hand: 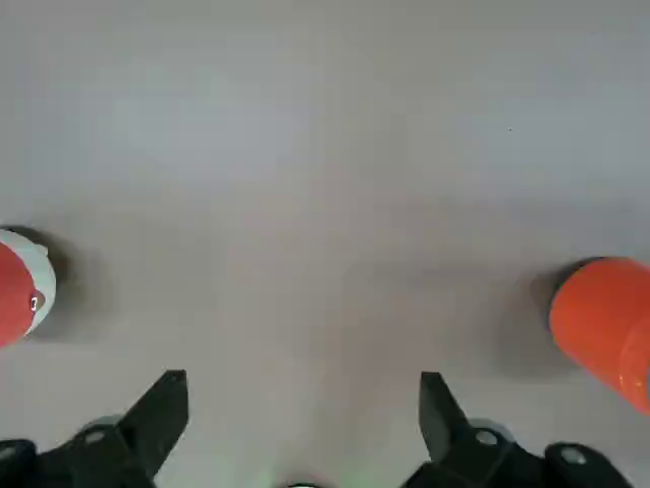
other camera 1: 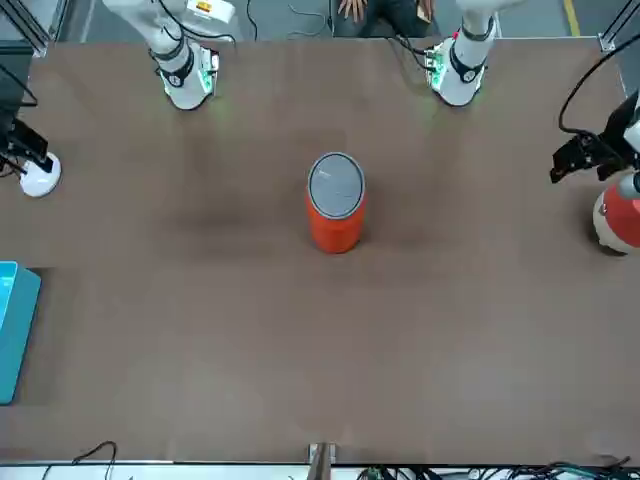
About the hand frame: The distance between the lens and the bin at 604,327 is 52 centimetres.
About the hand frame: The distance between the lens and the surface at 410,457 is 70 centimetres.
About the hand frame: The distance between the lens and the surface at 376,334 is 65 centimetres.
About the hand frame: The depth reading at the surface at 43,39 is 57 centimetres.
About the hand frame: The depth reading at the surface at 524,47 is 56 centimetres.
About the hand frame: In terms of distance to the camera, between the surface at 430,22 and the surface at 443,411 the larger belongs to the surface at 430,22.
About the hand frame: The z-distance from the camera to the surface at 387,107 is 58 centimetres.
